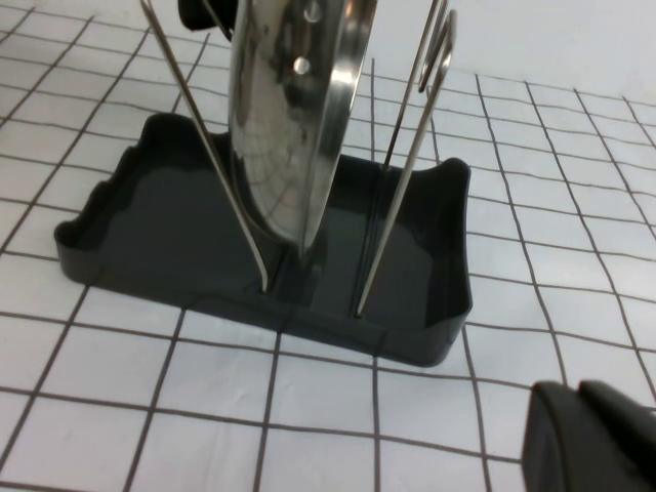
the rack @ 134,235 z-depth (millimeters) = 343
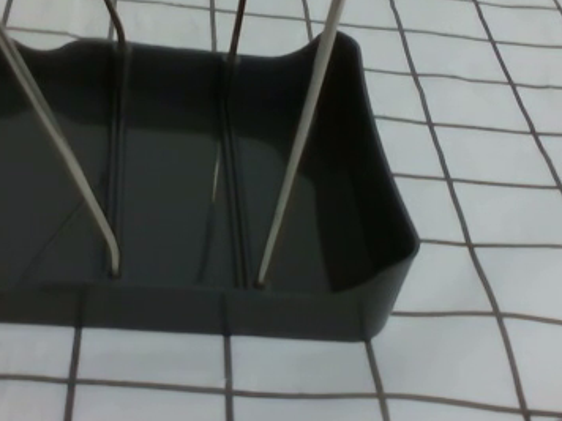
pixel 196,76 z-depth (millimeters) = 411
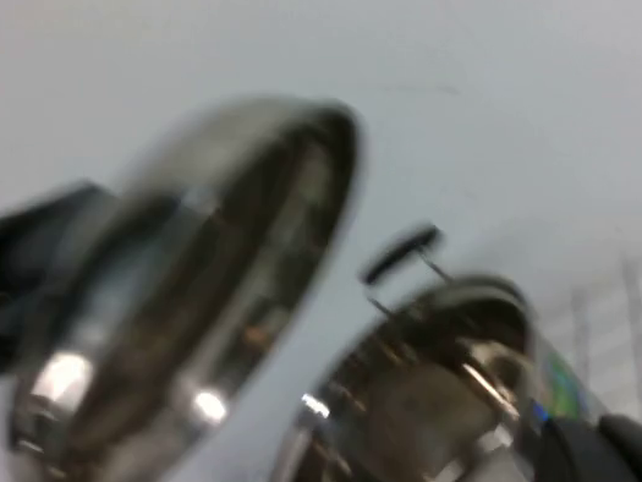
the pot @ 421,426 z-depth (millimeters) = 547
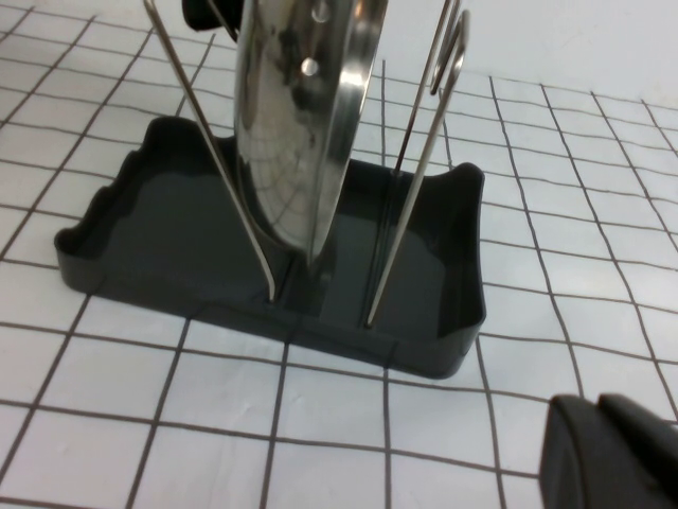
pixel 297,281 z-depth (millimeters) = 343
